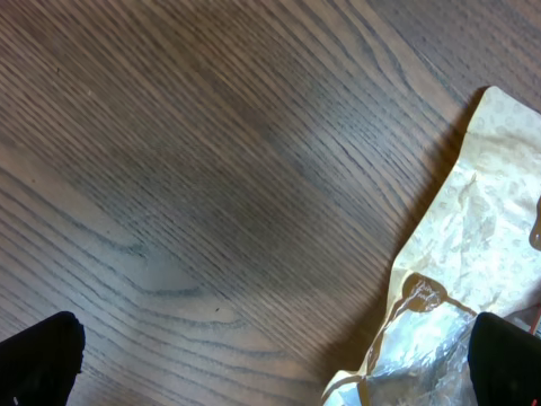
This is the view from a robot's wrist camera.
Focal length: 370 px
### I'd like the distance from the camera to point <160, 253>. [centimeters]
19.4 centimeters

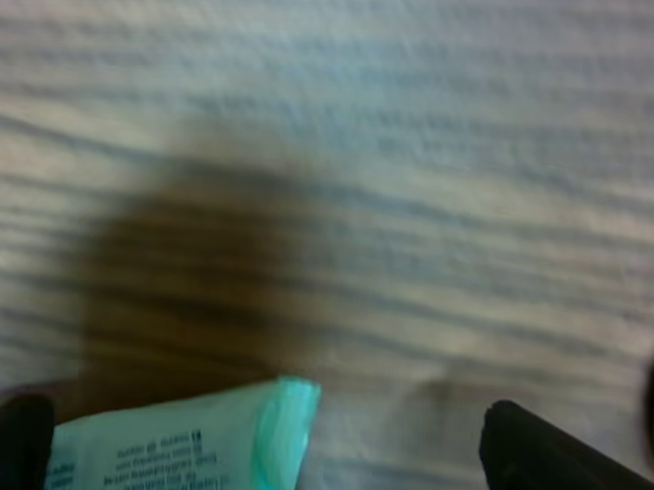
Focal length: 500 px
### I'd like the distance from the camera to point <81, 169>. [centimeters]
10.2 centimeters

